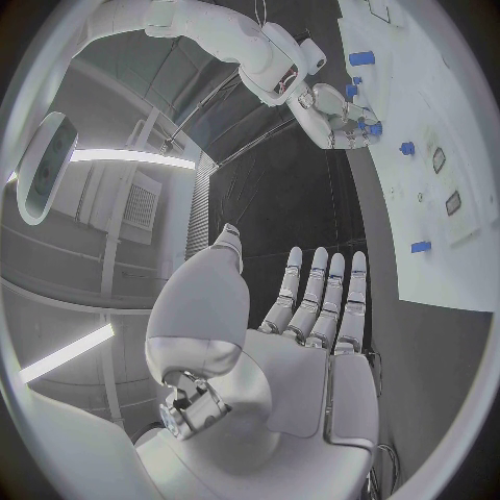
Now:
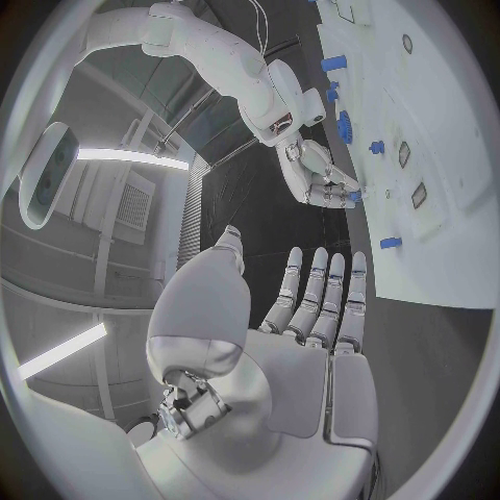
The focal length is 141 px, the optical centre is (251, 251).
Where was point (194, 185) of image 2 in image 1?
[201, 185]
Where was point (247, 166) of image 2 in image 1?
[255, 164]
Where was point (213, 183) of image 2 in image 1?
[220, 183]
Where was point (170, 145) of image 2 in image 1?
[176, 145]
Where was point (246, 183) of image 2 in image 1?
[255, 182]
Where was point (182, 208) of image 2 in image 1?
[189, 208]
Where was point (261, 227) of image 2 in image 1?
[272, 226]
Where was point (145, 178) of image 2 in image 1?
[151, 178]
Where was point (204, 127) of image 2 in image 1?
[211, 125]
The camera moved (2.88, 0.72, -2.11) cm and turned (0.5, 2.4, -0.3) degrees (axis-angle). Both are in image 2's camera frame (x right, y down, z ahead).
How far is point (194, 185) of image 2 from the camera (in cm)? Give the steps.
In image 1: (201, 185)
Lens distortion: too large to triangulate
Depth by eye ≈ 179.6 cm
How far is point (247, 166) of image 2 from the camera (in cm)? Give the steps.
In image 1: (255, 164)
Lens distortion: too large to triangulate
Depth by eye ≈ 114.8 cm
